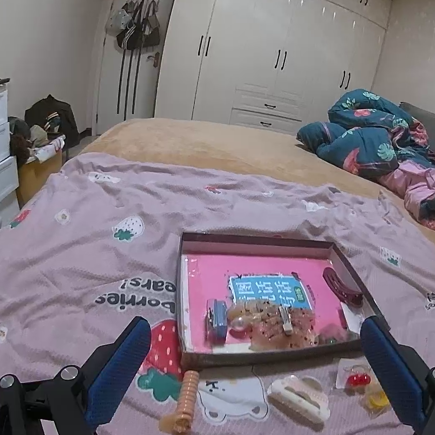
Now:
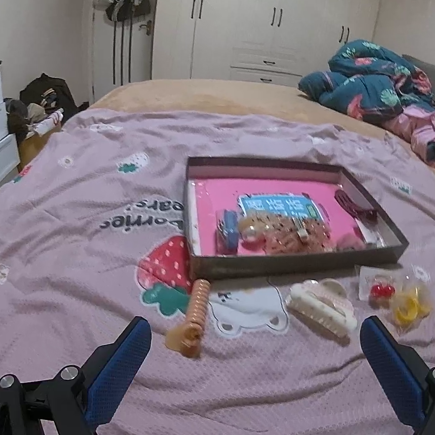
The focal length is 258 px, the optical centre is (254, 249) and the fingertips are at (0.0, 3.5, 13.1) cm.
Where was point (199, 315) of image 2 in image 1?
[189, 406]
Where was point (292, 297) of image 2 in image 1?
[273, 391]
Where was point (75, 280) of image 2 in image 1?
[73, 359]
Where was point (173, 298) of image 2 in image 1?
[165, 385]
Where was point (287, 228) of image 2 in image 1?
[273, 319]
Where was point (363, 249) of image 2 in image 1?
[344, 340]
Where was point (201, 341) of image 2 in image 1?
[190, 427]
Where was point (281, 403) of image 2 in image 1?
out of view
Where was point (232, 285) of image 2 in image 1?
[219, 374]
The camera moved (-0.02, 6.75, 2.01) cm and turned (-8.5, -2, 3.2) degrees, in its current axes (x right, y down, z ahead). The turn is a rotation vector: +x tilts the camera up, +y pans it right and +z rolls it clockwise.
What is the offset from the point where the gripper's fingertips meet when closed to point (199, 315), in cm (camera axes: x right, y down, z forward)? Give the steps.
In image 1: (189, 406)
Lens distortion: too large to triangulate
Depth by eye ≈ 21.9 cm
Right of the camera ≈ -4.8 cm
Down from the camera ≈ 5.8 cm
From the fingertips = (right, down, depth) - fingertips = (-4.8, 5.8, 21.9) - (0.0, 3.5, 13.1) = (-4.8, 2.3, 8.8) cm
Between the fingers? no
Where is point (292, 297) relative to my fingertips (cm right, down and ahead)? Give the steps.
In image 1: (273, 391)
Lens distortion: too large to triangulate
Depth by eye ≈ 24.5 cm
Right of the camera ≈ 3.8 cm
Down from the camera ≈ 4.7 cm
From the fingertips = (right, down, depth) - fingertips = (3.8, 4.7, 24.5) - (0.0, 3.5, 13.1) = (3.8, 1.2, 11.4) cm
Between the fingers? no
